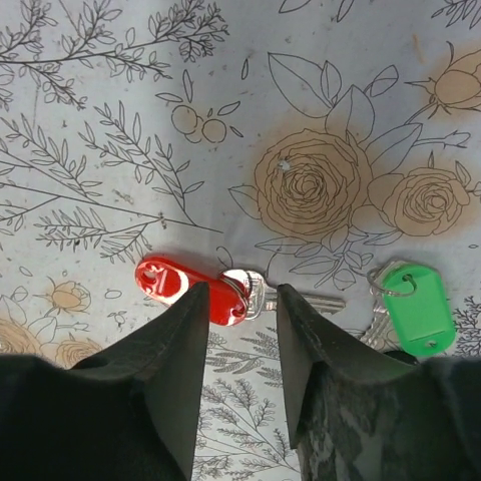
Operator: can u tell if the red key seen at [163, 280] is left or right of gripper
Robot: left
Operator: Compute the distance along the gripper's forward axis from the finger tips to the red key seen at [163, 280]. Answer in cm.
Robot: 0.9
